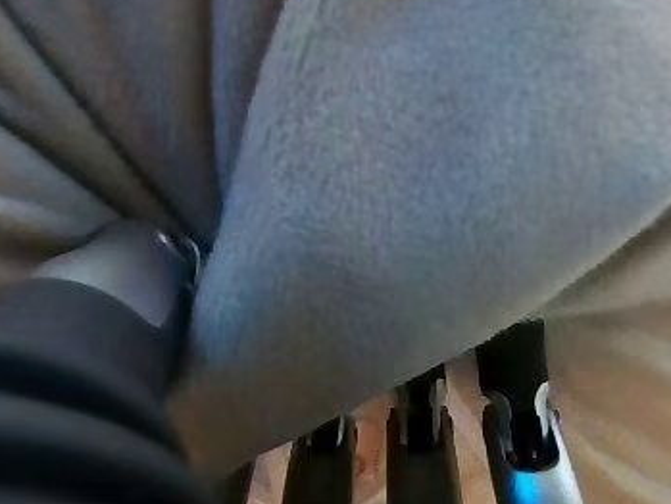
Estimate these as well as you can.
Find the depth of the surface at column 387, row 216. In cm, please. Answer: 8.4cm
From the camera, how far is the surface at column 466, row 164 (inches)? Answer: 3.3in
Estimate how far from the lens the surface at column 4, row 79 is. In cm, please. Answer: 9.8cm
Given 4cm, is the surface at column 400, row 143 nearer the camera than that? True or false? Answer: False
